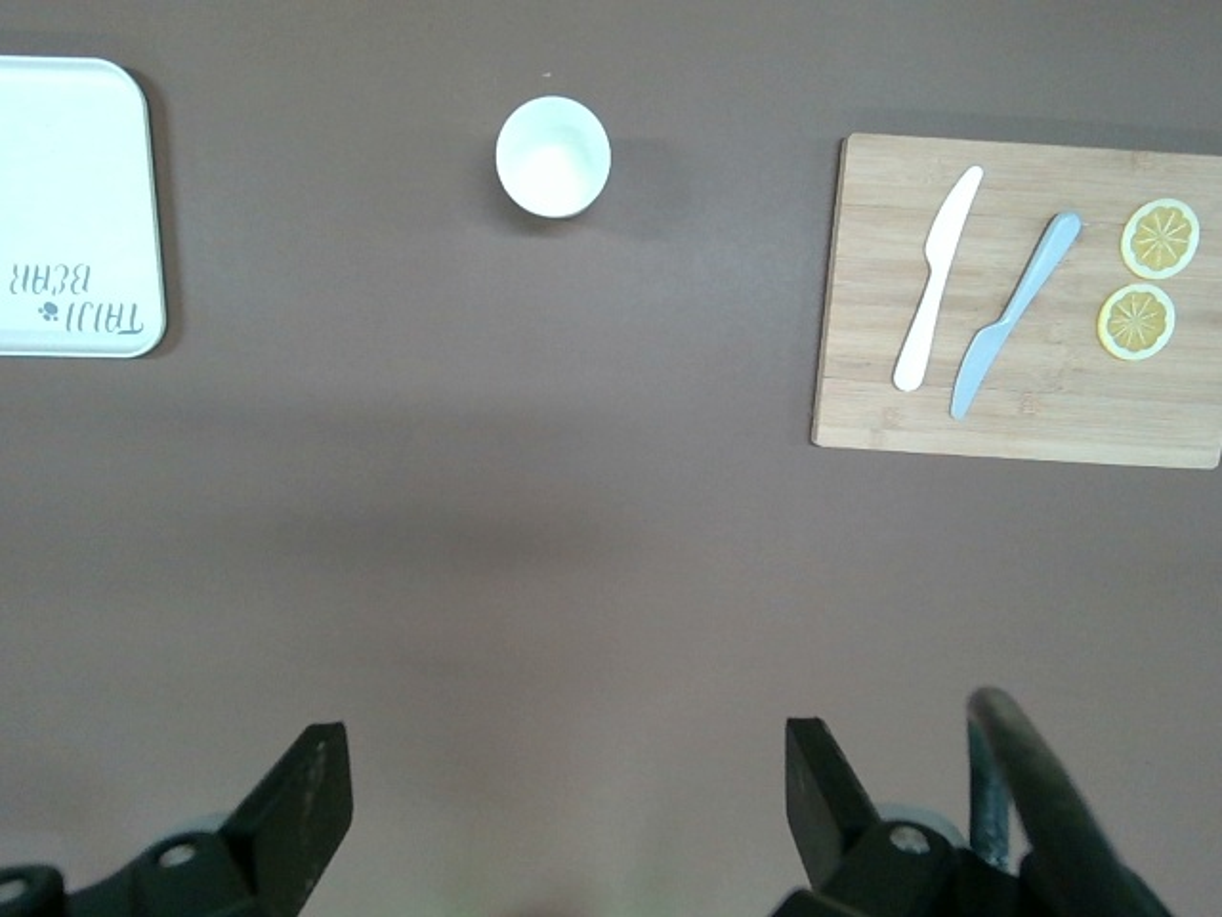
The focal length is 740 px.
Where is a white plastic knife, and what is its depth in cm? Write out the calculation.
Location: (948, 224)
Endpoints: (901, 390), (965, 172)
Apparent size = √((965 − 901)² + (390 − 172)²) = 227 px
Physical size ≈ 17.0 cm
Distance = focal length × physical size ÷ apparent size = 740 × 17.0 ÷ 227 = 55.4 cm
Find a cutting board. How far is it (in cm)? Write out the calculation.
Location: (1058, 400)
Endpoints: (1016, 458), (1035, 145)
Apparent size = √((1035 − 1016)² + (458 − 145)²) = 314 px
Physical size ≈ 24.0 cm
Distance = focal length × physical size ÷ apparent size = 740 × 24.0 ÷ 314 = 56.6 cm
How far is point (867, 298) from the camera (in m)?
0.57
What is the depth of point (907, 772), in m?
0.66
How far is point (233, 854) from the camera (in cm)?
10.9
